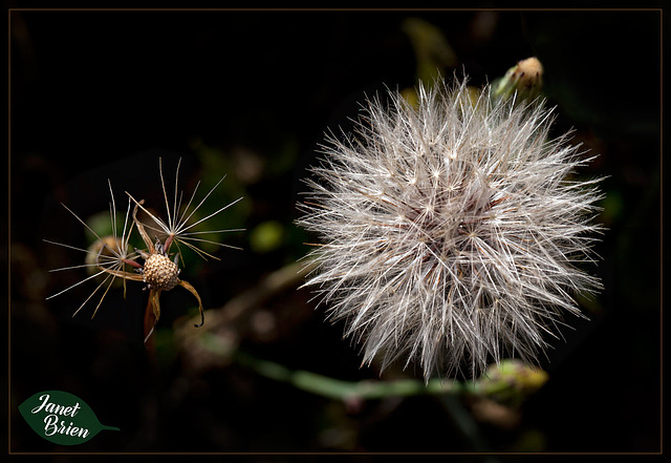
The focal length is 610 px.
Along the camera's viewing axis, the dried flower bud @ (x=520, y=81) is 8.4 centimetres out.
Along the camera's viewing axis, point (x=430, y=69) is 9.8 centimetres out.
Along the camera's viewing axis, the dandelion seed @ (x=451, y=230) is 7.7 centimetres out.
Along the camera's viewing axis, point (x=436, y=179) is 7.8 centimetres out.
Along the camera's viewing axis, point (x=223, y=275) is 10.7 centimetres out.
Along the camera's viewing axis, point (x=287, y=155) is 10.4 centimetres out.
